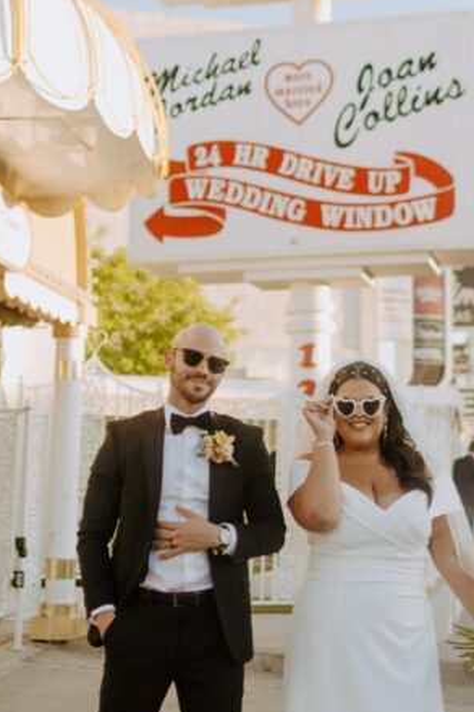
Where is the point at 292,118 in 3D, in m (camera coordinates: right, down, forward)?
(0.60, -2.59, 12.92)

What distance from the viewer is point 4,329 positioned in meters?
12.1

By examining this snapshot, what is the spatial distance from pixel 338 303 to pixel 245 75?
162 ft

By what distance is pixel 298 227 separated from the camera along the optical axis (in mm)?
12736

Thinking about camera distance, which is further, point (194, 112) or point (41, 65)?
point (194, 112)

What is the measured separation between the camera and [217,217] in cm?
1302

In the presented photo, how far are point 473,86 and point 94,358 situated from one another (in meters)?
4.95

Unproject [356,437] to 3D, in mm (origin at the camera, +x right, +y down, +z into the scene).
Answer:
(404, 273, 4027)

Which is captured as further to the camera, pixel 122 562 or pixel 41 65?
pixel 41 65

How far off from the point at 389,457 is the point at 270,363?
5354cm

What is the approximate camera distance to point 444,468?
454cm

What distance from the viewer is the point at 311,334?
1326 cm

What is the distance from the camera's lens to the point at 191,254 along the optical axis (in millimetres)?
13118

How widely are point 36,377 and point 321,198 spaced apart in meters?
3.73

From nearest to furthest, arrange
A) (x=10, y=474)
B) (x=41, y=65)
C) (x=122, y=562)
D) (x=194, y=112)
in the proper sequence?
(x=122, y=562)
(x=41, y=65)
(x=10, y=474)
(x=194, y=112)

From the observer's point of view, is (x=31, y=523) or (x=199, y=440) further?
(x=31, y=523)

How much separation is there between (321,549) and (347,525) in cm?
14

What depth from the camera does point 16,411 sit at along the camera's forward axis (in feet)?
36.1

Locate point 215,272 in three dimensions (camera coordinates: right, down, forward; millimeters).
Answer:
(-233, -942, 13407)

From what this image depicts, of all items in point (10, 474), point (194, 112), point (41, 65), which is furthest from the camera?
point (194, 112)

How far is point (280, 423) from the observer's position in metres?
13.3

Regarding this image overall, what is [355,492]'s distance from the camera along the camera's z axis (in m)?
4.00

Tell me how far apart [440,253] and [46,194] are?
4.68 m
